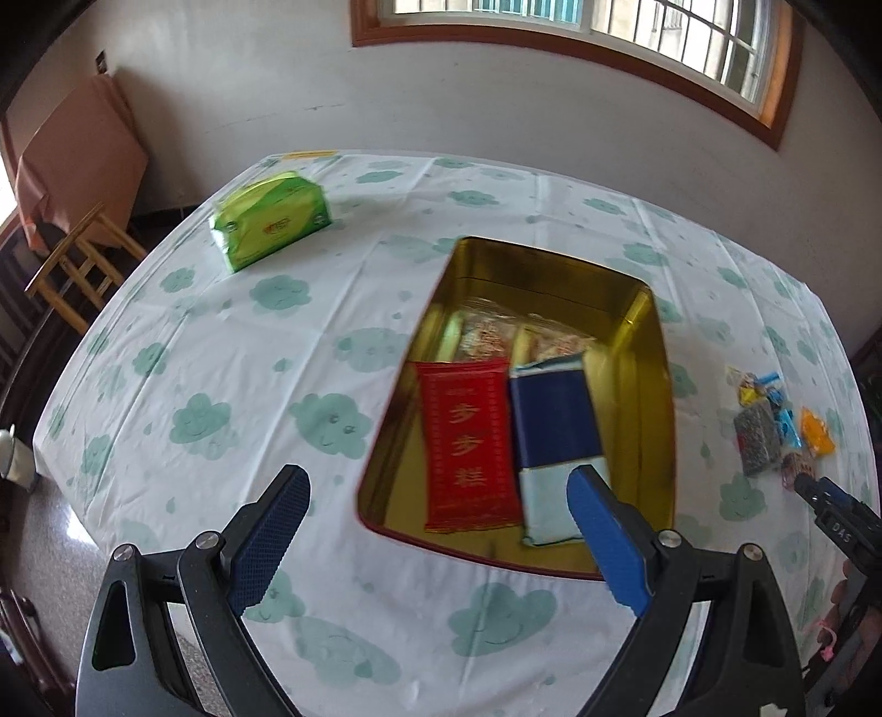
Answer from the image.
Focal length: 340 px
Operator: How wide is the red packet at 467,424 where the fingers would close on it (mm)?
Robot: 50
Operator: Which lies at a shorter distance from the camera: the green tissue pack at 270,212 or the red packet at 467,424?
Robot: red packet
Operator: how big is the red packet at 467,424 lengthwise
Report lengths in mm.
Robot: 103
